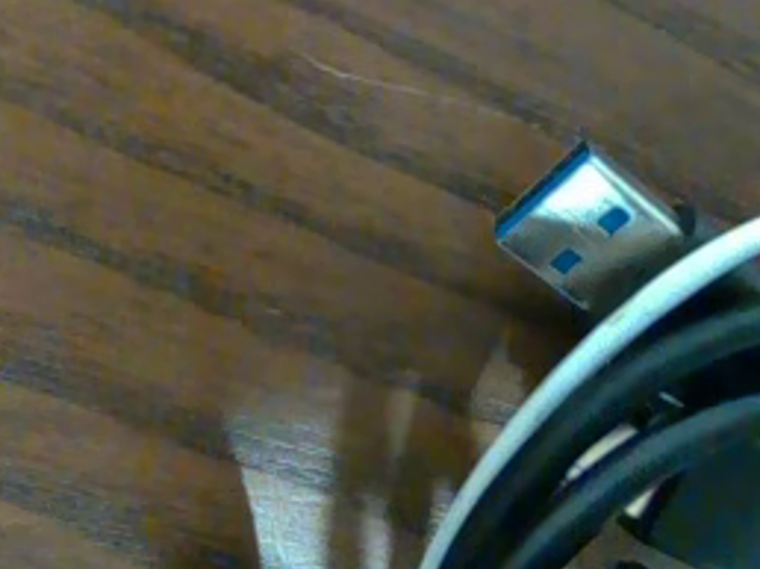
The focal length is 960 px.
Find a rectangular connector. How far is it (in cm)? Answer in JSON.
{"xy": [590, 231], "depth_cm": 9.1}
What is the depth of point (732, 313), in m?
0.091
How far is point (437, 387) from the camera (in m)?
0.095
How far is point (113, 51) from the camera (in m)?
0.079
